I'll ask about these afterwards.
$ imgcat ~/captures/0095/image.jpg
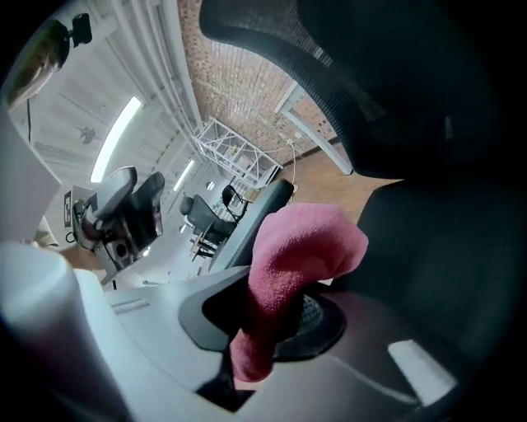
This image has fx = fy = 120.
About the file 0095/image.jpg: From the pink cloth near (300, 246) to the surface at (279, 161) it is 2.6 m.
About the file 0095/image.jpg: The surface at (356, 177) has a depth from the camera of 0.8 m.
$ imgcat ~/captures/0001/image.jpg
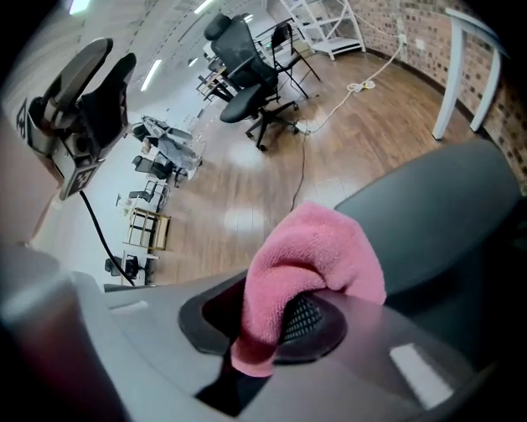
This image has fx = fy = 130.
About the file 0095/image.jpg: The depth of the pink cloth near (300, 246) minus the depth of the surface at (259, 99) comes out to -1.2 m.
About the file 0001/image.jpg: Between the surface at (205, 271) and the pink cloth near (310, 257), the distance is 1.4 m.
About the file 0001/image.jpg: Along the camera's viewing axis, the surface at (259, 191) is 1.0 m out.
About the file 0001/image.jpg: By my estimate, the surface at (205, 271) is 1.1 m from the camera.
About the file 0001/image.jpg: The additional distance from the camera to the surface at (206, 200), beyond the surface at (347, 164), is 0.8 m.
